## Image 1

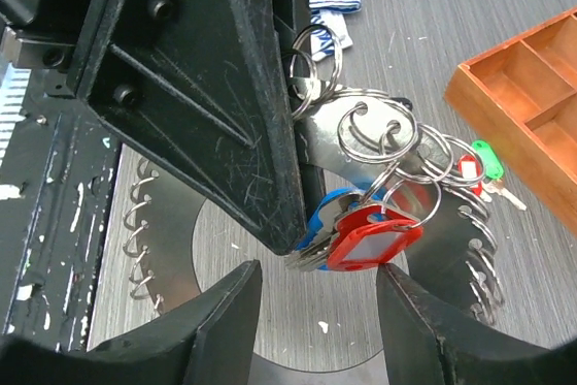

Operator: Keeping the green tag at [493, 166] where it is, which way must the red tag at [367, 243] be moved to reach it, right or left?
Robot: right
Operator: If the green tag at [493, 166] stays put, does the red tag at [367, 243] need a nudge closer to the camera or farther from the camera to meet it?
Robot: farther
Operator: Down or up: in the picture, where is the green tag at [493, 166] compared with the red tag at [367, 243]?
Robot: up
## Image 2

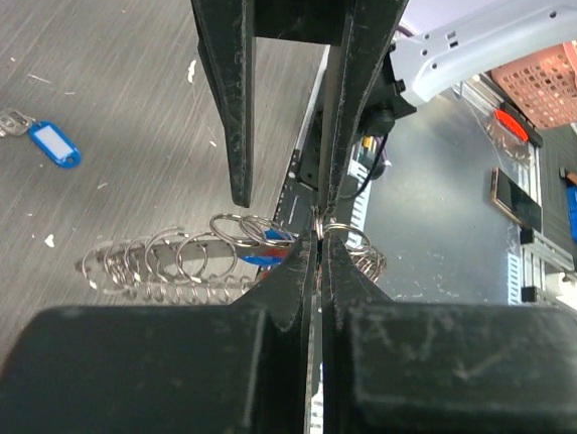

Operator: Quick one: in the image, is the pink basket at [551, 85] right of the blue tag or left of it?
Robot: right
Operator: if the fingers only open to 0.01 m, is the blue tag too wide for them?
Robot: yes
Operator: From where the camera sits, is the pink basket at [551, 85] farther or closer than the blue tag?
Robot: farther
